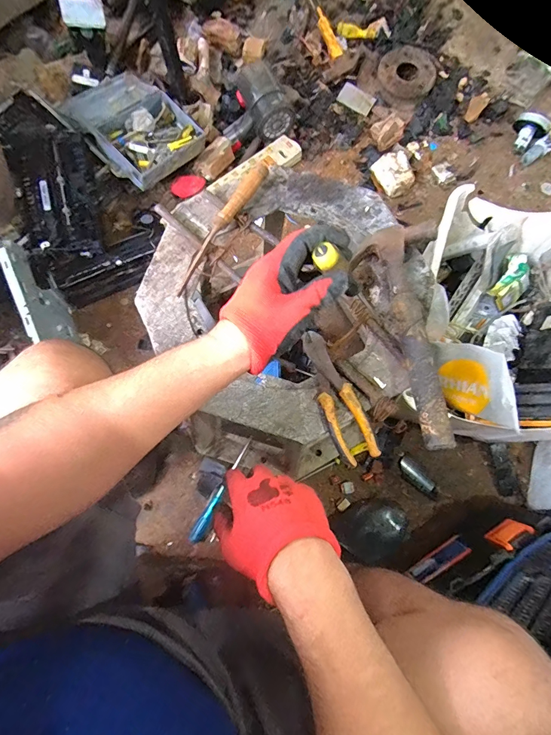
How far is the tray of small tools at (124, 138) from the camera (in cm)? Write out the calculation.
Edges: (98, 85), (176, 171)
True span parallel to the image plane ~ 29.1 cm
Span in pixels = sqrt((176 - 98)**2 + (171 - 85)**2) = 116 px
Focal length ~ 360 px
Distance from the camera = focal length * true span / span in pixels = 360 * 29.1 / 116 = 90.3 cm
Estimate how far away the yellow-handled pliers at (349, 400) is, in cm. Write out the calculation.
Edges: (306, 333), (380, 456)
True span parallel to the image plane ~ 18.3 cm
Span in pixels = sqrt((380 - 306)**2 + (456 - 333)**2) = 144 px
Distance from the camera = focal length * true span / span in pixels = 360 * 18.3 / 144 = 45.8 cm
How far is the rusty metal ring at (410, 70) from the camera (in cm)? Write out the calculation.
Edges: (376, 73), (437, 73)
True span parallel to the image plane ~ 16.6 cm
Span in pixels = 437 - 376 = 61 px
Distance from the camera = focal length * true span / span in pixels = 360 * 16.6 / 61 = 98.0 cm
